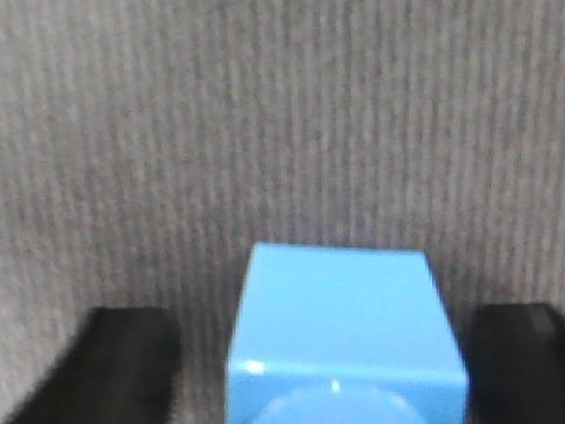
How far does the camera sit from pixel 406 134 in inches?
4.56

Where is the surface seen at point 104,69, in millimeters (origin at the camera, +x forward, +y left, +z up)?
(115, 30, 24)

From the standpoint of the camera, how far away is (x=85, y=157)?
0.396ft

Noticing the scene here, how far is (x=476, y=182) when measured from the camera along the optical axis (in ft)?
0.387

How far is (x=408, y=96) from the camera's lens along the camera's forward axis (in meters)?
0.113

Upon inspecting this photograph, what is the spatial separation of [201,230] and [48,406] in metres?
0.042

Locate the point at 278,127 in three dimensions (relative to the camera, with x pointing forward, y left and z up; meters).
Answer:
(0.117, 0.001, 0.015)

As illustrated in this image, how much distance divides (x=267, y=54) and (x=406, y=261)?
0.142 ft

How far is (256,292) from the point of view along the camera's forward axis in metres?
0.107

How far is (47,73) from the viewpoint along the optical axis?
116 mm

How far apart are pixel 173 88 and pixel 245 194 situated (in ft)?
0.074

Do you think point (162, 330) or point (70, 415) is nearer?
point (70, 415)

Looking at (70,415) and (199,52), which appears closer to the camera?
(70,415)

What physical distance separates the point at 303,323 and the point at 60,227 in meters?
0.052

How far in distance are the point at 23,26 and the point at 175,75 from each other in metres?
0.025

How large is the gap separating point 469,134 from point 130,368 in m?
0.066

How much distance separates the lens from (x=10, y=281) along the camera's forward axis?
0.130m

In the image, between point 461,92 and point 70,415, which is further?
point 461,92

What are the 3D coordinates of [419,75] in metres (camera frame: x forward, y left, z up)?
(0.112, -0.023, 0.023)

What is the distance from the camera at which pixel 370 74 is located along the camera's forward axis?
11.2 centimetres

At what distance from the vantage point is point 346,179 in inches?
4.70
